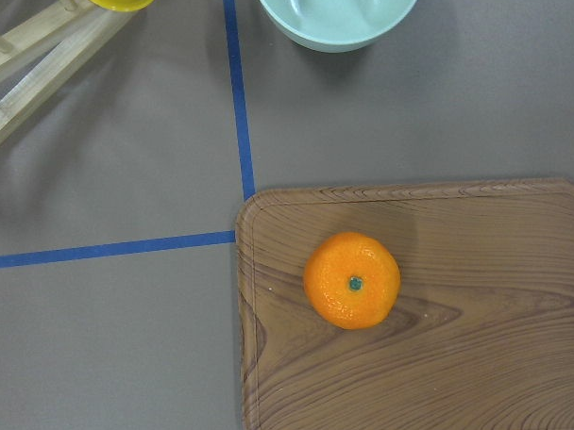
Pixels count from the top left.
- How distant is pixel (328, 361) from pixel (106, 377)? (Unit: inches)
- 7 inches
- Is pixel (328, 361) more distant from the camera than 8.3 inches? True or false?
- True
- Please tell me the depth of pixel (78, 148) as seen from the camera. (Unit: inches)
- 15 inches
- Say the depth of pixel (106, 377). (Unit: inches)
- 14 inches
- What is the distance between pixel (78, 148) and pixel (151, 330), measured point to point? (Unit: inches)
- 7 inches
